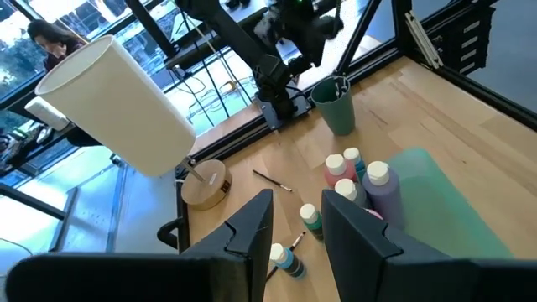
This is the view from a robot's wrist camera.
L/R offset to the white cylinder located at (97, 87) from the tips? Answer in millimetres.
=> left 286 mm
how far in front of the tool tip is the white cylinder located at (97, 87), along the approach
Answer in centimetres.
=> 34.0 cm
